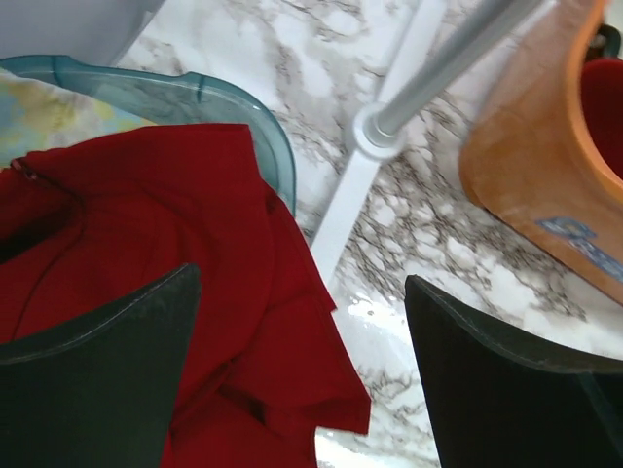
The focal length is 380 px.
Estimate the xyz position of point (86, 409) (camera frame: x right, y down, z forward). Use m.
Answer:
(-0.048, 0.036, 0.079)

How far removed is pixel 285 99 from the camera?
1.244 feet

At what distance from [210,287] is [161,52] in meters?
0.255

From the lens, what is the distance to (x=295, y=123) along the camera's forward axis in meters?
0.378

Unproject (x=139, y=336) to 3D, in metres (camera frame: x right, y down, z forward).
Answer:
(-0.047, 0.026, 0.102)

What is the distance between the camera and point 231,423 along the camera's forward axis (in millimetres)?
255

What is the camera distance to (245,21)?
38.1 centimetres

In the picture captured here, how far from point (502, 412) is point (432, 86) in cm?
24.3

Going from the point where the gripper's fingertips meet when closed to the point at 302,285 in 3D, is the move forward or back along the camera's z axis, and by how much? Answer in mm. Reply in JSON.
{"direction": "forward", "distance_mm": 115}

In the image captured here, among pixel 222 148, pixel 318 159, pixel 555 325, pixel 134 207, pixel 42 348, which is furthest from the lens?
pixel 555 325

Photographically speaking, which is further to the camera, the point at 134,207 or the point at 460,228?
the point at 460,228

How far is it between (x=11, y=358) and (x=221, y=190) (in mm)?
142

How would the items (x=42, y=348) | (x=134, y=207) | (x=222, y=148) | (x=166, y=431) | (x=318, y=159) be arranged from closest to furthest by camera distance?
1. (x=42, y=348)
2. (x=166, y=431)
3. (x=222, y=148)
4. (x=134, y=207)
5. (x=318, y=159)

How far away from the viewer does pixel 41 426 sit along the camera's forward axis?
0.218 ft

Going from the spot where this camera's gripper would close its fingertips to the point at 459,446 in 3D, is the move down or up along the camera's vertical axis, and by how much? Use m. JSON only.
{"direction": "down", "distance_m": 0.032}

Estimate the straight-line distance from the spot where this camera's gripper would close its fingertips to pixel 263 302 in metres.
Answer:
0.110

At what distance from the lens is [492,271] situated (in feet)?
1.311

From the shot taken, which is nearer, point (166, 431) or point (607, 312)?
point (166, 431)

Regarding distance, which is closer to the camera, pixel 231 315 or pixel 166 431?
pixel 166 431

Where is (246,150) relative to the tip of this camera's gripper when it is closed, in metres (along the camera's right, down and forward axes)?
(-0.030, -0.066, 0.055)

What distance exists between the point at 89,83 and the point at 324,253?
227mm

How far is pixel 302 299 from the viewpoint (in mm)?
260

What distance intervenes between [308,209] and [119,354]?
287 millimetres

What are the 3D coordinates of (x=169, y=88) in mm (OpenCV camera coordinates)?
(-109, -114, 286)

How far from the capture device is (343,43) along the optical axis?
0.398 metres

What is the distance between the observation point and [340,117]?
1.271ft

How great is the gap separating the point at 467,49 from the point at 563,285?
30.9cm
